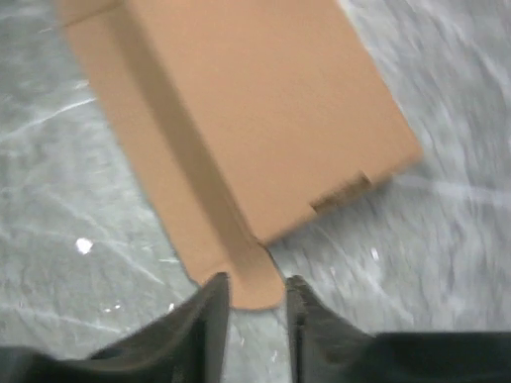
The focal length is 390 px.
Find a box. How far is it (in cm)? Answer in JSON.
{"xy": [255, 118], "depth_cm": 19.0}
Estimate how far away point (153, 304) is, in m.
0.241
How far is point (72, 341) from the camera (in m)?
0.241
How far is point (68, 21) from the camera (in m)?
0.247
